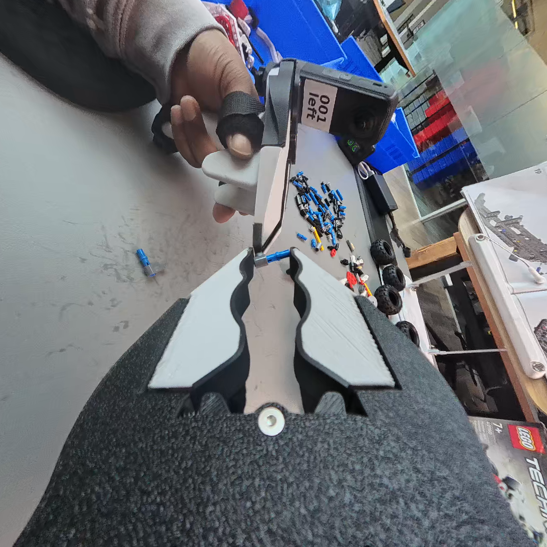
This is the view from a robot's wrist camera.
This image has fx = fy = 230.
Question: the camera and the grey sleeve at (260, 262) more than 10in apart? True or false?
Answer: false

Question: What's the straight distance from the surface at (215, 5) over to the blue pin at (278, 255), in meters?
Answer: around 0.451m

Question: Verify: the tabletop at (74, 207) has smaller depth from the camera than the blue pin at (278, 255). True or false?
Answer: false

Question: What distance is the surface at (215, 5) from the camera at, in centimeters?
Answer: around 34.7cm

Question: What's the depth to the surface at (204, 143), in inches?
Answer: around 7.4in

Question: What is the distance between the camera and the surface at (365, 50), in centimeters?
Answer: around 465.6cm

